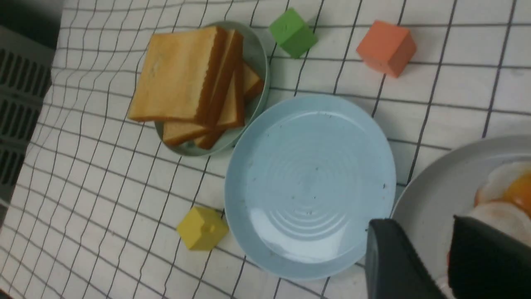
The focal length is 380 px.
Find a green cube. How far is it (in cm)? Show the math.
Pixel: (293, 36)
Edge pixels: (278, 18), (306, 50)
Apparent span = √((306 - 278)² + (50 - 18)²) = 43 px
True span ≈ 4.7 cm
Distance = focal length · true span / apparent span = 380 · 4.7 / 43 = 41.5 cm
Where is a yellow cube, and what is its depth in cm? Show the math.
Pixel: (201, 229)
Edge pixels: (185, 245), (216, 212)
Apparent span = √((216 - 185)² + (245 - 212)²) = 45 px
True span ≈ 4.9 cm
Distance = focal length · true span / apparent span = 380 · 4.9 / 45 = 41.4 cm
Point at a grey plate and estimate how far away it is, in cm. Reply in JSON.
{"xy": [255, 56], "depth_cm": 46.0}
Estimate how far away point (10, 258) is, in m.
0.656
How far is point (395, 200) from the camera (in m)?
0.329
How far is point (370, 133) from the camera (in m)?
0.355
